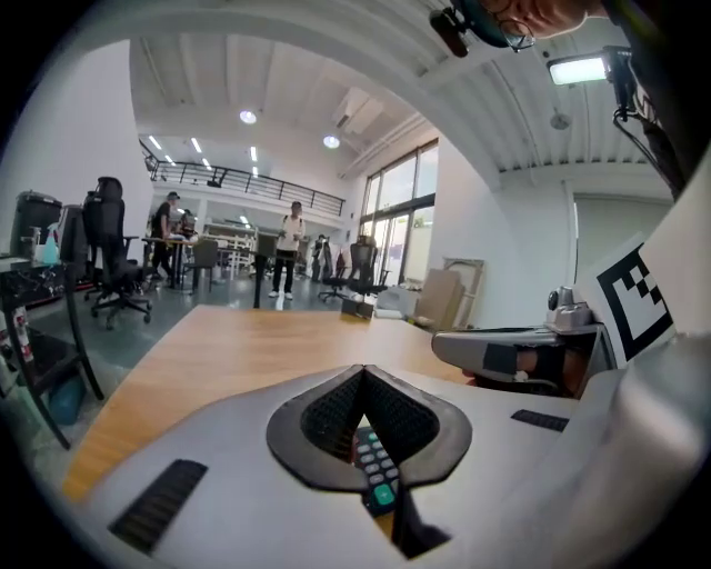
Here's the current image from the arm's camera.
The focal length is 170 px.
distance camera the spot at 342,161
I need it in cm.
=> 605.4 cm
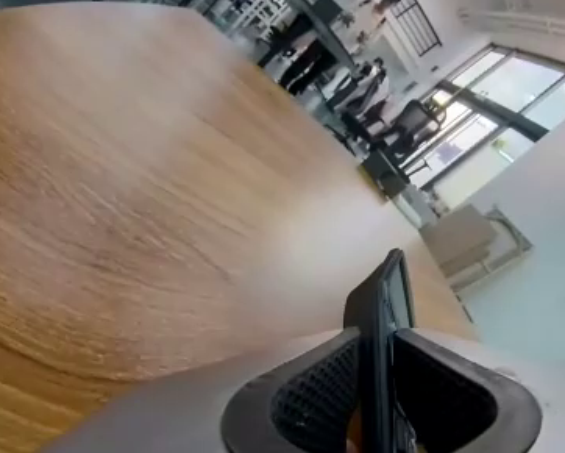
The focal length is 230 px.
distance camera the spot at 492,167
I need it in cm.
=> 258.8 cm
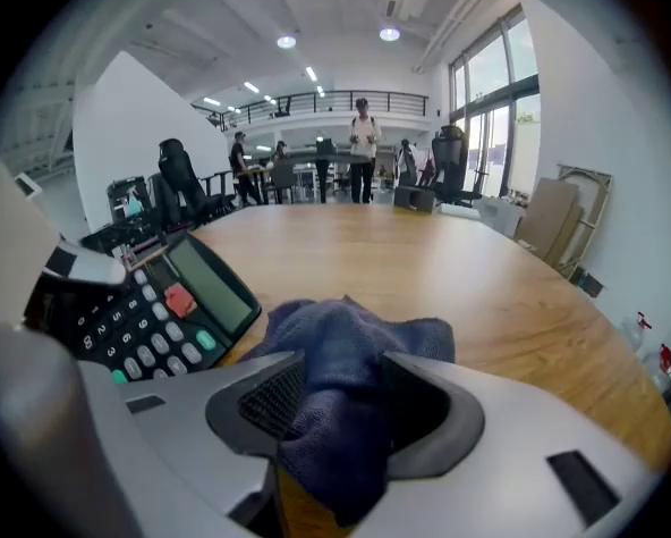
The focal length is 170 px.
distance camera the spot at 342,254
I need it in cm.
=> 28.1 cm
